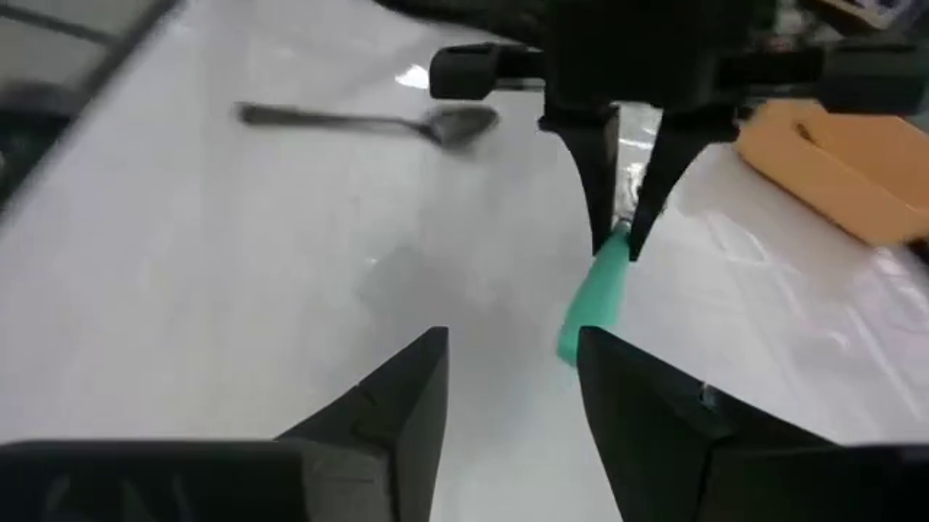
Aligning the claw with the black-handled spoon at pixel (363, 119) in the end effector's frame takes 8.1 cm to the left and 3.6 cm up.
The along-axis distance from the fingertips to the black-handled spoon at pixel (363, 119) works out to 24.1 cm.
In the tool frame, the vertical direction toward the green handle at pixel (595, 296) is down.
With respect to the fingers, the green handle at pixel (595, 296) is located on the right.
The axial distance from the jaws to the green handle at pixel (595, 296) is 7.5 cm.
